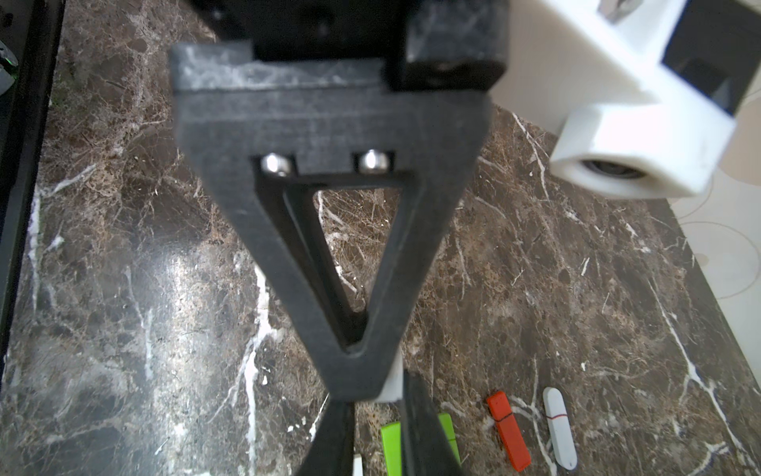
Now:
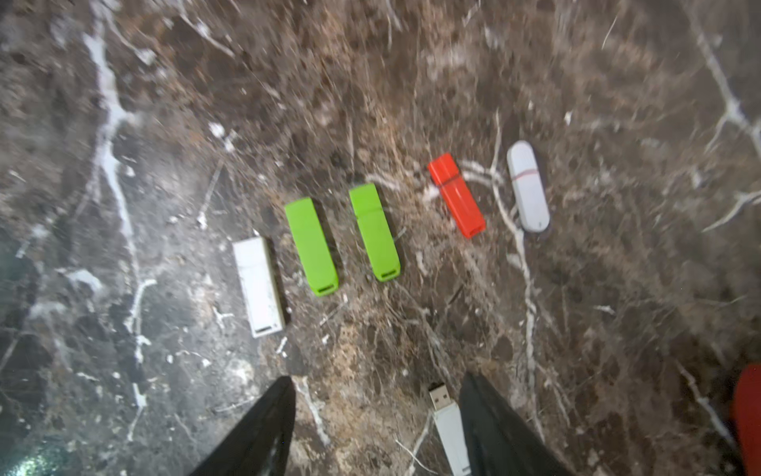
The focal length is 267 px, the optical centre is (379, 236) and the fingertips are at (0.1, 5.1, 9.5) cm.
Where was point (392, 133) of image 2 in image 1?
[461, 367]
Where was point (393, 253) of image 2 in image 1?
out of view
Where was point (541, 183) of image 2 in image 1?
[569, 426]
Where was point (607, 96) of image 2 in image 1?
[608, 351]
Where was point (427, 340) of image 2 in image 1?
out of view
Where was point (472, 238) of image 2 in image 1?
[519, 471]
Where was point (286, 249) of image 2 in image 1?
[375, 466]
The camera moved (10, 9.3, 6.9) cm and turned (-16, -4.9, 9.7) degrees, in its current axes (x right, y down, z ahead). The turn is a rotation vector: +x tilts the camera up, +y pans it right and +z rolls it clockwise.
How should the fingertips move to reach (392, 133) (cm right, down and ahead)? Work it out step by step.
Same point in image 1: (461, 367)
Lens distortion: small, but non-square pixels can throw off triangulation
Depth: about 18.8 cm
Right of the camera: about 0.9 cm
Down from the camera: about -6.8 cm
Offset = (right, down, depth) - fingertips = (0.9, -6.8, 18.8) - (0.1, 5.1, 9.5) = (0.8, -11.9, 9.3) cm
Would the fingertips close on that exact spot? no
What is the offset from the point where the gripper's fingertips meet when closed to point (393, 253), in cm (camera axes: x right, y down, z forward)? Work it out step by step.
Same point in image 1: out of view, so can't triangulate
Depth: about 17.3 cm
Right of the camera = (x - centre x) * depth / focal length = (393 - 379) * 17.3 / 267 = 0.9 cm
Down from the camera = (y - centre y) * depth / focal length = (253 - 236) * 17.3 / 267 = 1.1 cm
Offset = (right, down, depth) - fingertips = (0.9, 1.1, 17.3) - (0.1, 5.1, 9.5) = (0.8, -4.0, 7.8) cm
Would the fingertips close on that exact spot? no
